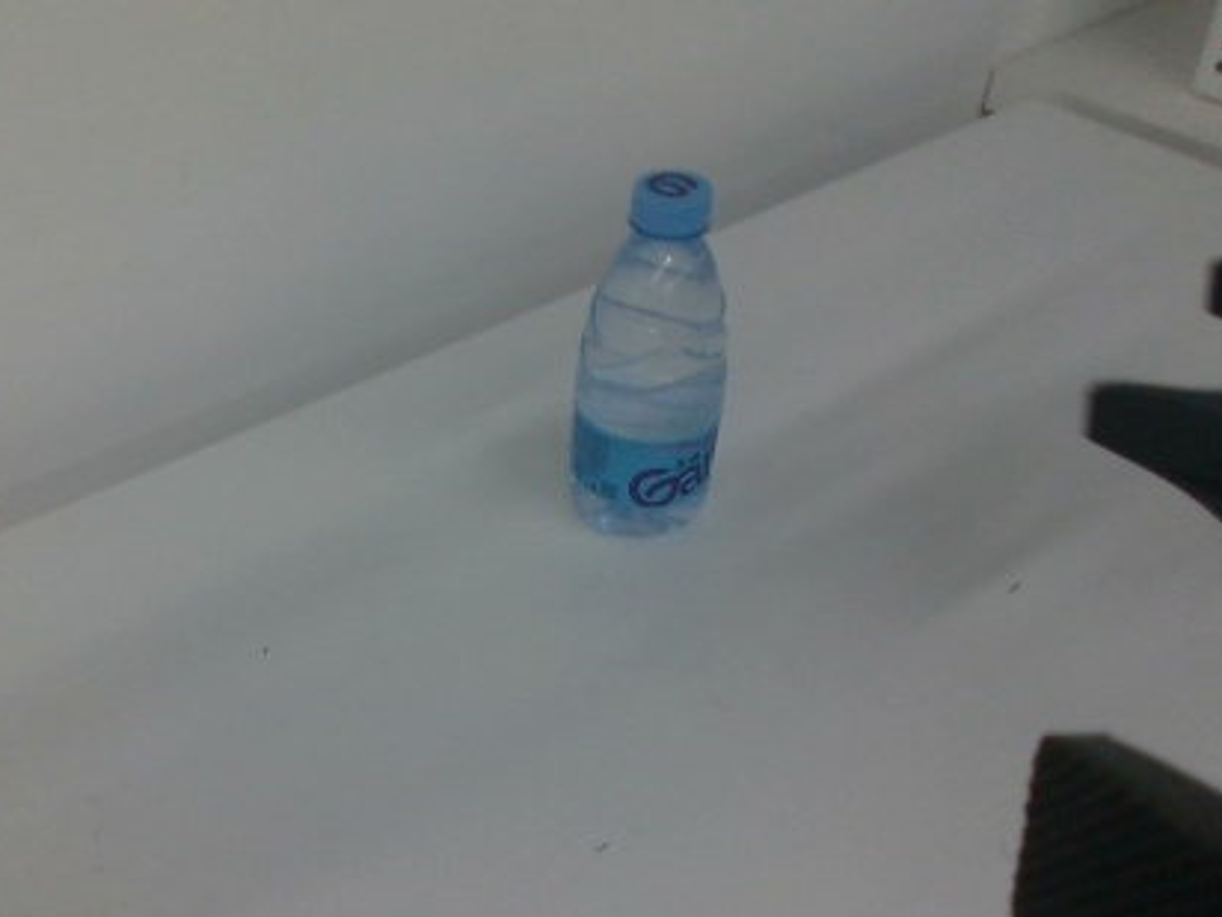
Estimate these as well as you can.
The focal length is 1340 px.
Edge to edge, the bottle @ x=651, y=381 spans 6.0 cm.
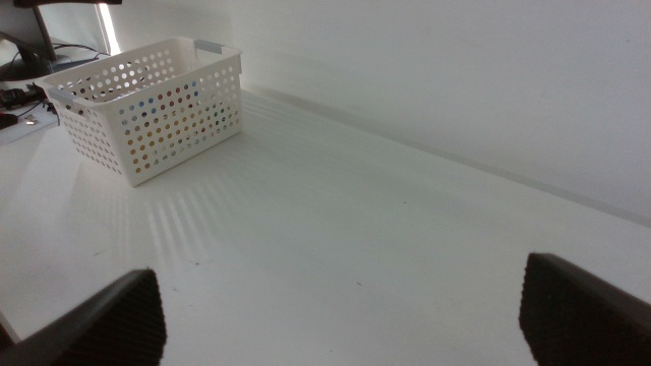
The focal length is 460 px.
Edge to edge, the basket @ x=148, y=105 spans 27.7 cm.
